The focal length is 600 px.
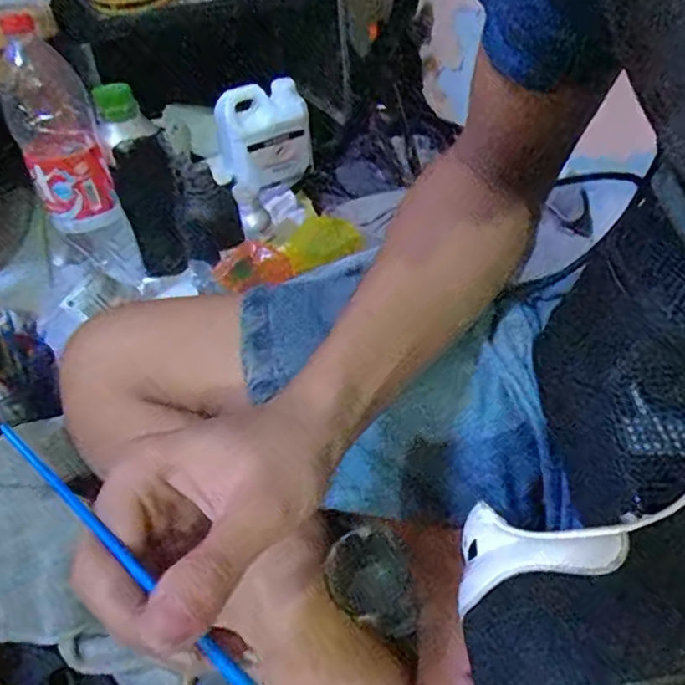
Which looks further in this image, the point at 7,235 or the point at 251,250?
the point at 7,235

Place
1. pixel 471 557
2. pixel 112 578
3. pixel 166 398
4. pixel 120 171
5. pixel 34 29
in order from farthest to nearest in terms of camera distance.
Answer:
pixel 120 171 → pixel 34 29 → pixel 166 398 → pixel 471 557 → pixel 112 578

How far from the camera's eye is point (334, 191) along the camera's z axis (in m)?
0.876

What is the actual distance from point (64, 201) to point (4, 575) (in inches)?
16.21

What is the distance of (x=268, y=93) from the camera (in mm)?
876

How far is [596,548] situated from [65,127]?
2.102 ft

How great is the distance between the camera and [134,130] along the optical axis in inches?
28.05

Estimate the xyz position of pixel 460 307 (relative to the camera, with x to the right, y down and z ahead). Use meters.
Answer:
(0.069, -0.021, 0.354)

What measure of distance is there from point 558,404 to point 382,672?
0.604ft

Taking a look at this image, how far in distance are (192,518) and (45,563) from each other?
0.213m

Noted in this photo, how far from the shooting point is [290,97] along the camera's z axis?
0.856m

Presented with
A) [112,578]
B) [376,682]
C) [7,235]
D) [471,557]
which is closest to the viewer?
[112,578]

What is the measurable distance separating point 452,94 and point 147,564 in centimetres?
86.0

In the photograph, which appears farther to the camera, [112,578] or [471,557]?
[471,557]

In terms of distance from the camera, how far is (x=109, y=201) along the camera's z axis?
2.241 feet

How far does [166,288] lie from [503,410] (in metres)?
0.562

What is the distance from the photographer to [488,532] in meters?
0.214

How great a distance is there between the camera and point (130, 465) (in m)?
0.223

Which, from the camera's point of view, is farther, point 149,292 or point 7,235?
point 7,235

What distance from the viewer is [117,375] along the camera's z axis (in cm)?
43.2

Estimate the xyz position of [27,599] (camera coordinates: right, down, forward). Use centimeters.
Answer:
(-20.8, 17.0, 39.0)

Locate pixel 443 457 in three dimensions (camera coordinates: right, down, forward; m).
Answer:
(0.062, 0.071, 0.367)

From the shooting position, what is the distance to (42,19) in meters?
0.602
